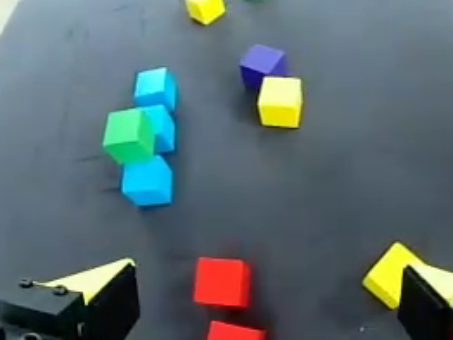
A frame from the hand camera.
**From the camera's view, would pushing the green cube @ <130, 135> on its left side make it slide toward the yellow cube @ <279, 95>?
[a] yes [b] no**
a

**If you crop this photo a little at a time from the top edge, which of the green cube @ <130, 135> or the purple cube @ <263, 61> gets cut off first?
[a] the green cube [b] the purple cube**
b

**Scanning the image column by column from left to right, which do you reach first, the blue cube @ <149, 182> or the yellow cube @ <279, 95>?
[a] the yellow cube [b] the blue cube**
b

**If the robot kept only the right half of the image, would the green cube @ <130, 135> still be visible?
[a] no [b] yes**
a

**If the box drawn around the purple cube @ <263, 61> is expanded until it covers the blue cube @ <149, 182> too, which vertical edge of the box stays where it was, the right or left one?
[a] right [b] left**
a

